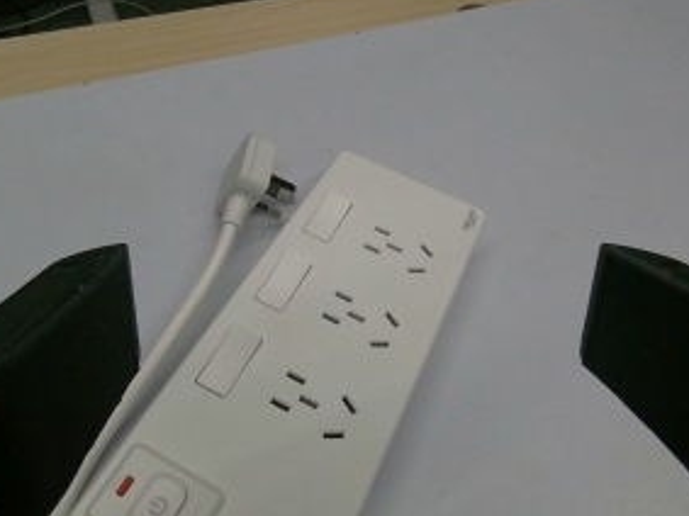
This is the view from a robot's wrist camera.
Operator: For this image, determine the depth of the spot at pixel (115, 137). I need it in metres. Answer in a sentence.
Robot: The camera is separated from the spot at pixel (115, 137) by 0.307 m.
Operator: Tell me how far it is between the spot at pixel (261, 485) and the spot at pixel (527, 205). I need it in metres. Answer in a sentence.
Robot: The real-world distance between the spot at pixel (261, 485) and the spot at pixel (527, 205) is approximately 0.221 m.
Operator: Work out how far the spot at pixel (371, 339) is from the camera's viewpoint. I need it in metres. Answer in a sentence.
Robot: Relative to the camera, the spot at pixel (371, 339) sits at a depth of 0.224 m.
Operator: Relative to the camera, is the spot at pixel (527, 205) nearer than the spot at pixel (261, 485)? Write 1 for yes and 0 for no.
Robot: 0
